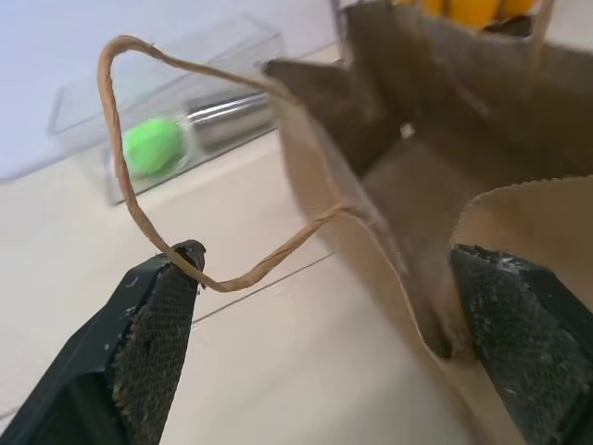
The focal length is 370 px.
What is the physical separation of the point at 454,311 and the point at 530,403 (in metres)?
0.03

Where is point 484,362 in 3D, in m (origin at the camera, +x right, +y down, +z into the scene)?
(0.043, 0.032, 0.083)

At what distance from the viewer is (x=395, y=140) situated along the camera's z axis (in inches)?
11.61

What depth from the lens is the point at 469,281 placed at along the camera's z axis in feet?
0.29

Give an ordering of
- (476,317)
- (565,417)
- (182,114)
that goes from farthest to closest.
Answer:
(182,114) → (476,317) → (565,417)

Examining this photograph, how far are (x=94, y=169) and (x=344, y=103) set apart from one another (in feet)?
0.99

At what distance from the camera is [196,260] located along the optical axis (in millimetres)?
90

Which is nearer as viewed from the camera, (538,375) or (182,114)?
(538,375)

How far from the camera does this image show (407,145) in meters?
0.29

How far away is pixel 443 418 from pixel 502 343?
116mm

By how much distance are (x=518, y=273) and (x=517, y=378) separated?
2.1 cm

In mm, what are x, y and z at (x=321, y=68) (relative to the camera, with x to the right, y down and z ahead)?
(15, -100, 233)

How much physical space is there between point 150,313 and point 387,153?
264mm

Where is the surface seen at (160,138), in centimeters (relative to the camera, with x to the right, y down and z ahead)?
(-15.0, -9.4, 40.1)

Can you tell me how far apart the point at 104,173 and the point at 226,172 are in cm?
14.9

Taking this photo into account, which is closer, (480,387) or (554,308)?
(554,308)

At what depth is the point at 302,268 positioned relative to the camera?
257 millimetres

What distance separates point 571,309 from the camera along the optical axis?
0.210 ft

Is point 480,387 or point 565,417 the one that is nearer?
point 565,417

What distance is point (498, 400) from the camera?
9.1 cm

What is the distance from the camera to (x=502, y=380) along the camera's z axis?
7.6 cm

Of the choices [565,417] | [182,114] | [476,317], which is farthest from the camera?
[182,114]

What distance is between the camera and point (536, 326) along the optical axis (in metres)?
0.07
